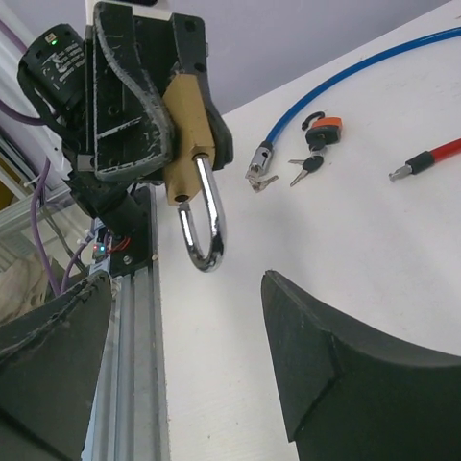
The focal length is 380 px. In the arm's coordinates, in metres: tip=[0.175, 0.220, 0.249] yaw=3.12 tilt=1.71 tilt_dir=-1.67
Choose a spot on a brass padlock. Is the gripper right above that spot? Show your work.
Brass padlock: pixel (187, 177)
Spot straight below the gripper: (320, 457)
Offset right in the image ≈ 0.011 m (measured in the arm's xy plane; from this camera angle, the point appears left of the landing spot)
Offset up in the image ≈ 0.035 m
Image right, in the arm's axes = (cos(yaw), sin(yaw)) = (cos(3.12), sin(3.12)) = (-1.000, 0.022)
Image up, in the arm's axes = (-sin(yaw), cos(yaw)) = (-0.022, -1.000)
Move = offset right × image right + offset up × image up = 0.011 × (-1.000, 0.022) + 0.035 × (-0.022, -1.000) = (-0.012, -0.035) m
New position = tip + move = (0.175, 0.220) + (-0.012, -0.035) = (0.163, 0.185) m
Length of the move = √((-0.012)² + (-0.035)²) = 0.037 m
Lined up (within 0.02 m)? 0.037 ≥ 0.02, so no
